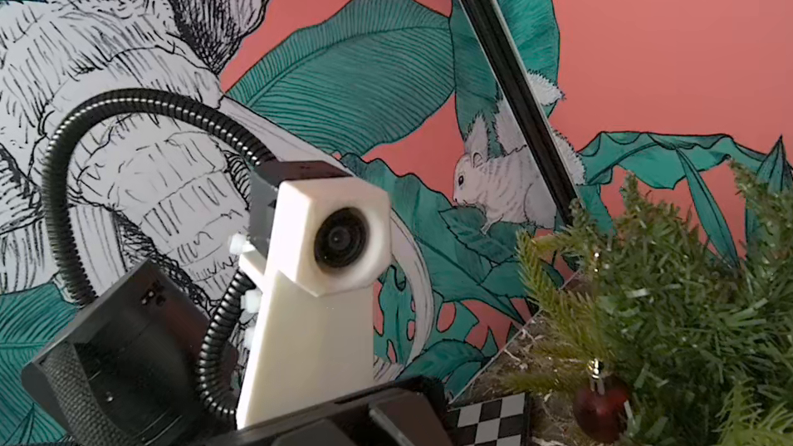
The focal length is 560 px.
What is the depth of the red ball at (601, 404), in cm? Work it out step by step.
Actual span ≈ 2.5 cm
Edge pixels: (596, 440), (605, 377)
Apparent span = sqrt((605 - 596)^2 + (440 - 377)^2) = 64 px
Distance = focal length * actual span / apparent span = 560 * 2.5 / 64 = 21.9 cm
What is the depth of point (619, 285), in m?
0.227
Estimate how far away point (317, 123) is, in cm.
73.1
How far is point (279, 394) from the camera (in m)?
0.174
